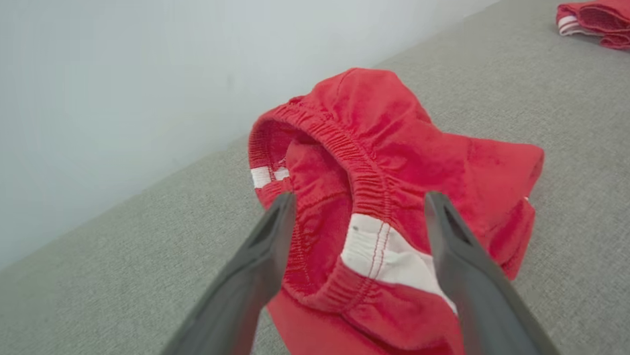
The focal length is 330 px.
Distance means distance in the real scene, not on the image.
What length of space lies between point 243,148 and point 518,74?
0.275 metres

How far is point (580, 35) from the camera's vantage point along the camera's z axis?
31.6cm

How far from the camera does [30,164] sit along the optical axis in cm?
39.0

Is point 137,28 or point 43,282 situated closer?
point 43,282

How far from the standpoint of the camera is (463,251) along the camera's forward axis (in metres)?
0.073

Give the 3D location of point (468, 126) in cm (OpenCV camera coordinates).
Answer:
(12.5, -4.2, 25.6)

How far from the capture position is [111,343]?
0.204 m

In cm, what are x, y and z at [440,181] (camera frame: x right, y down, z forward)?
(5.8, 0.2, 14.9)

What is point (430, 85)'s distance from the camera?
0.317 metres

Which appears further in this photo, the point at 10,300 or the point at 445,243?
the point at 10,300

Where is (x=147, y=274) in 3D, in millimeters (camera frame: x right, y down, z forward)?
(-113, 65, 235)

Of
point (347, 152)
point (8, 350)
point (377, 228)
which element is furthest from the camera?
point (8, 350)

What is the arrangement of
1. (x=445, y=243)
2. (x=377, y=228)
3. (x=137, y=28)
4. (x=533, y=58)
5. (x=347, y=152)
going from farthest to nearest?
(x=137, y=28)
(x=533, y=58)
(x=347, y=152)
(x=377, y=228)
(x=445, y=243)

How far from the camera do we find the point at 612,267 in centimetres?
15.6

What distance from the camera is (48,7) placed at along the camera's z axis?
0.329 m

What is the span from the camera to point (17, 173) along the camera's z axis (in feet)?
1.276

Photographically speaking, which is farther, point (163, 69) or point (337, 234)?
point (163, 69)

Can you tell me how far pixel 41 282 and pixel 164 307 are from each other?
0.129 meters

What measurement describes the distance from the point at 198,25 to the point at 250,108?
127 mm

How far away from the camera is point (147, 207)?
299 millimetres

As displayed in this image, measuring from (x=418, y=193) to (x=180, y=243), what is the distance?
0.587ft

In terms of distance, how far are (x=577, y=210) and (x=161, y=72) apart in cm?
43.4

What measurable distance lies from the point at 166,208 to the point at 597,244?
1.003ft
